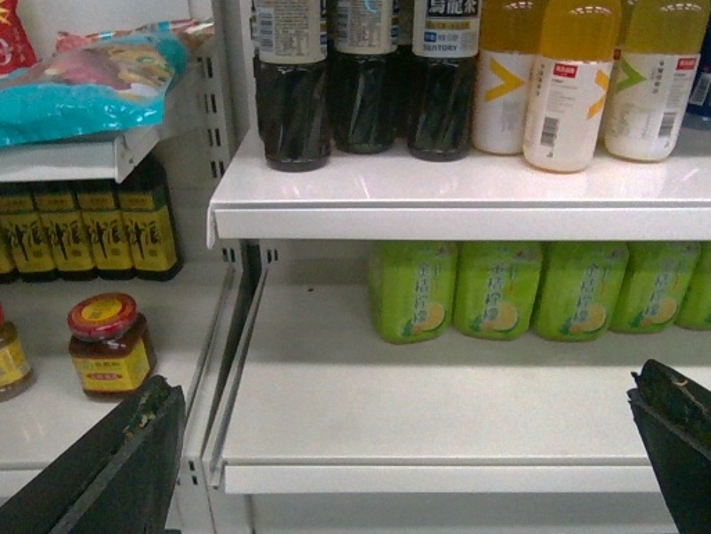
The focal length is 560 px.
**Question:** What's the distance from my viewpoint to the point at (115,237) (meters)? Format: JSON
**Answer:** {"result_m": 0.808}

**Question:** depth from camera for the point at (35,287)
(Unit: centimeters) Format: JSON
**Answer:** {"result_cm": 82.7}

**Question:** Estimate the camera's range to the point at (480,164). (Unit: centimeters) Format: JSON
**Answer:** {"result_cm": 55.0}

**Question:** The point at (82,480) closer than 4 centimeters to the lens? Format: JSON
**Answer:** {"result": false}

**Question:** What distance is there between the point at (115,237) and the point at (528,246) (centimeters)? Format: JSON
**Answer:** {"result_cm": 57.0}

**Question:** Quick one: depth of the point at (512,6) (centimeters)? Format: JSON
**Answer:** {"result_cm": 50.4}

